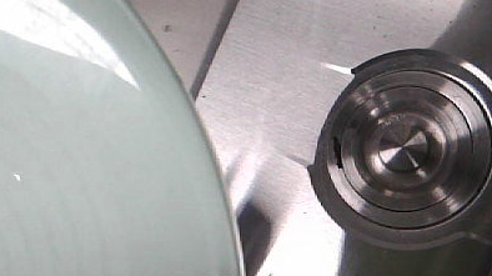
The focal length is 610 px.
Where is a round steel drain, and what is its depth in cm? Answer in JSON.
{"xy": [406, 154], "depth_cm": 40.4}
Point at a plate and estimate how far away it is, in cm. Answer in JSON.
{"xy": [36, 215], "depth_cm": 15.7}
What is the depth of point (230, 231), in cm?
13.0
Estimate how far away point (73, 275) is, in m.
0.156
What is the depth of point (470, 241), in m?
0.375
